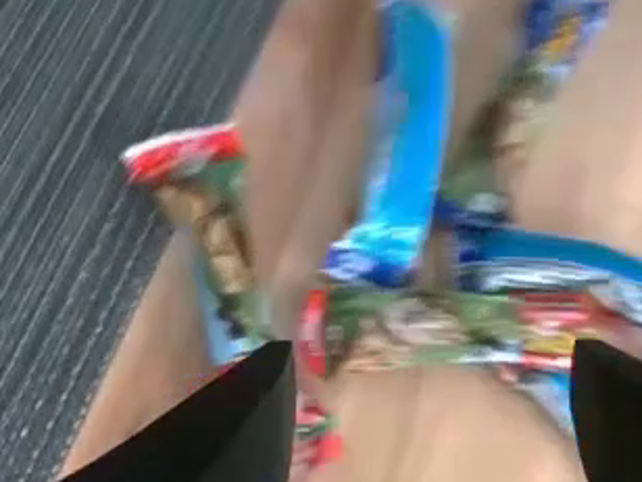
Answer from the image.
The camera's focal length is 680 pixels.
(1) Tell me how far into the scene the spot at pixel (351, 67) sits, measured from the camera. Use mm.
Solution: 300 millimeters
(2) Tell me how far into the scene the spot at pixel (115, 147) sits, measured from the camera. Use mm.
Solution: 274 millimeters
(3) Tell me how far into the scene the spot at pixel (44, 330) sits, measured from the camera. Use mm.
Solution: 255 millimeters
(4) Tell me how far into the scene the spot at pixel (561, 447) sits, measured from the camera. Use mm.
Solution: 281 millimeters
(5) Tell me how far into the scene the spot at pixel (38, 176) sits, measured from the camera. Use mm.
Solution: 266 millimeters
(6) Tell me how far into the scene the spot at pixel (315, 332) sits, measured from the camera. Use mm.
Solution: 259 millimeters
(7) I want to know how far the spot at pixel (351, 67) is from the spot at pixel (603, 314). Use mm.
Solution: 150 millimeters
